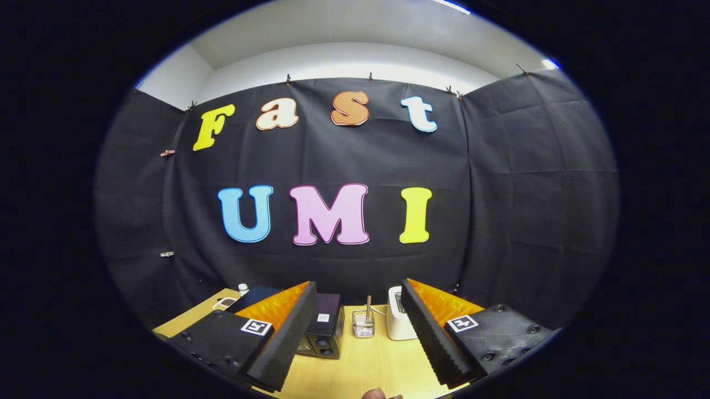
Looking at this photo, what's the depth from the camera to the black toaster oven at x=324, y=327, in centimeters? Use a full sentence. The camera sees the black toaster oven at x=324, y=327 at a depth of 35.1 cm.
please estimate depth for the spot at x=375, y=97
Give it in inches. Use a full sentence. The spot at x=375, y=97 appears at a camera distance of 35.9 in.
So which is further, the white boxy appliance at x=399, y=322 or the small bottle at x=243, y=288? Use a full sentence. Comparing the small bottle at x=243, y=288 and the white boxy appliance at x=399, y=322, the more distant object is the small bottle.
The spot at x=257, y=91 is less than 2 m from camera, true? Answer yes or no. yes
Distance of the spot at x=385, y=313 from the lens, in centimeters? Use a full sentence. From the lens, the spot at x=385, y=313 is about 63.0 cm away.
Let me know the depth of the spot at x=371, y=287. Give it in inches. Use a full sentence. The range from the camera to the spot at x=371, y=287 is 34.0 in.
